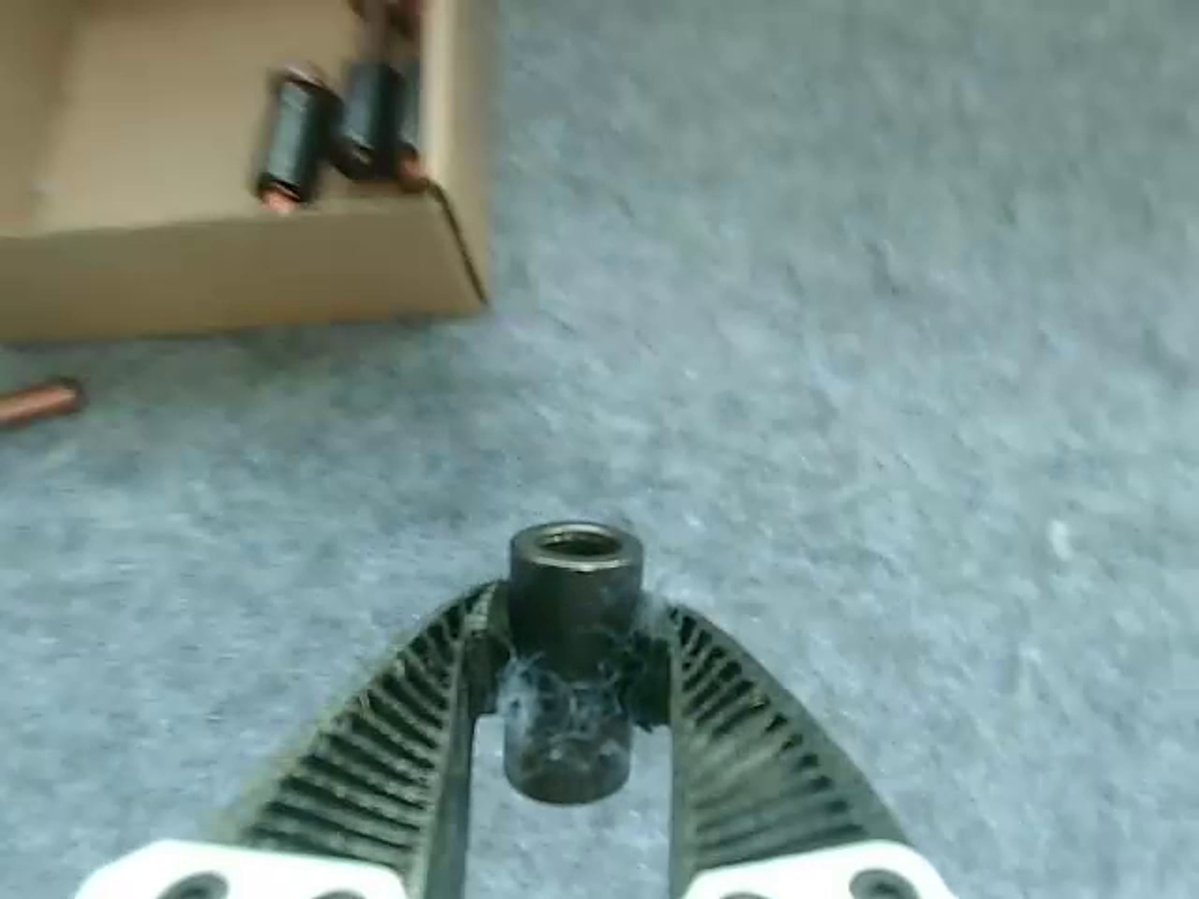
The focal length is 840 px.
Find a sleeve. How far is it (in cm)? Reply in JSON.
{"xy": [572, 677], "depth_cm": 11.2}
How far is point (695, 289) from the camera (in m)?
0.248
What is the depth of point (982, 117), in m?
0.266
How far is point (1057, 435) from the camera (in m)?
0.224
